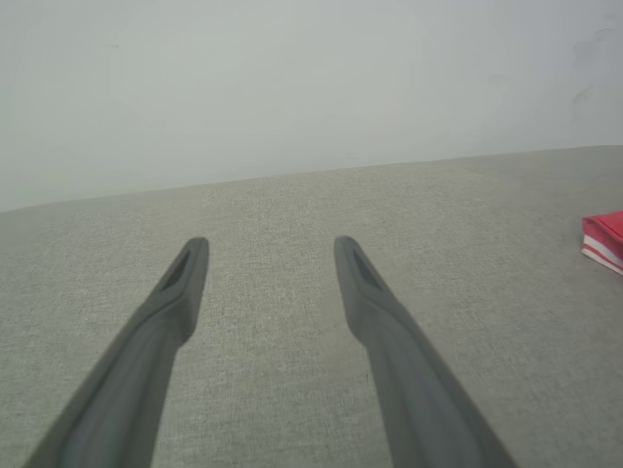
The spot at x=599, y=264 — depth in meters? 0.253
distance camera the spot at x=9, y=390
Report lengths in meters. 0.168
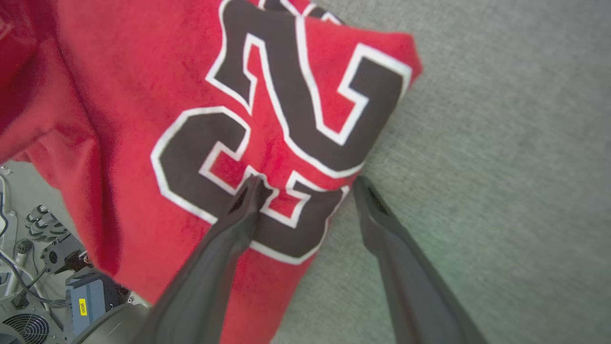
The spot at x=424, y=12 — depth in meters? 0.093
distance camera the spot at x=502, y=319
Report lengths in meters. 0.091
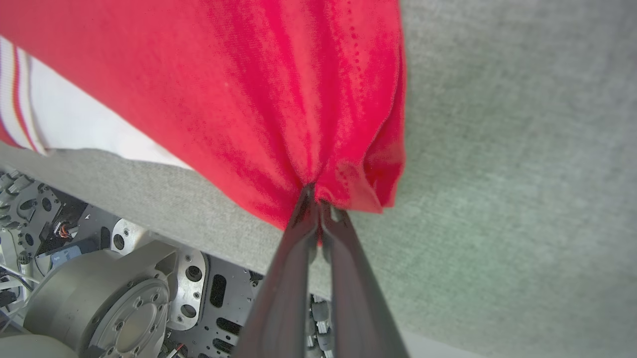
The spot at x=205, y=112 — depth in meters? 0.086
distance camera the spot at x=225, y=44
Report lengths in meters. 0.075
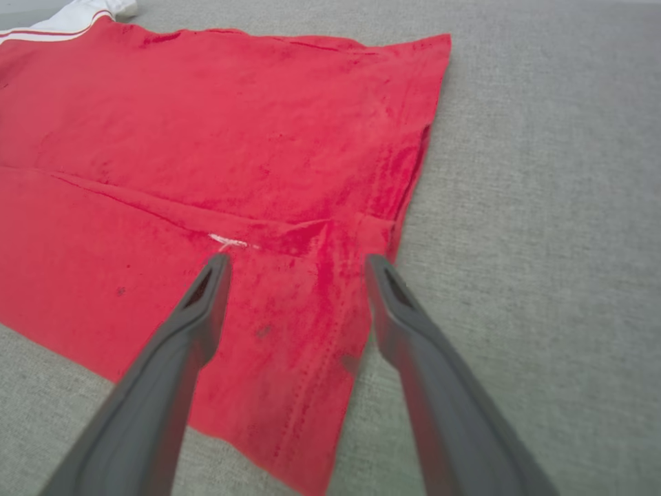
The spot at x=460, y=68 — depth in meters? 0.210
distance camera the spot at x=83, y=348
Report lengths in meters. 0.143
